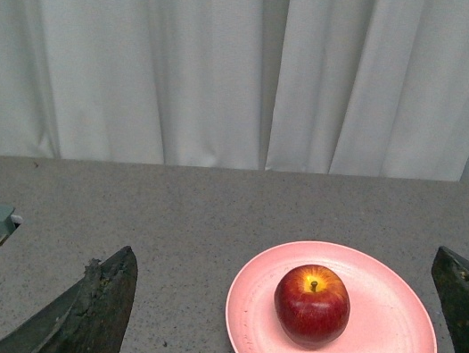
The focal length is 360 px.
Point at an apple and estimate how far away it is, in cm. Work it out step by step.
Location: (311, 295)
Edge pixels: (294, 268), (330, 341)
Size in pixels = sqrt((330 - 294)**2 + (341 - 268)**2) = 81 px
Actual size ~ 8.0 cm
Distance = focal length * actual size / size in pixels = 360 * 8.0 / 81 = 35.6 cm
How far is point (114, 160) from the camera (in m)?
0.715
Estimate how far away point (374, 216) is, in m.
0.602
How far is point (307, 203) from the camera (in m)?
0.623
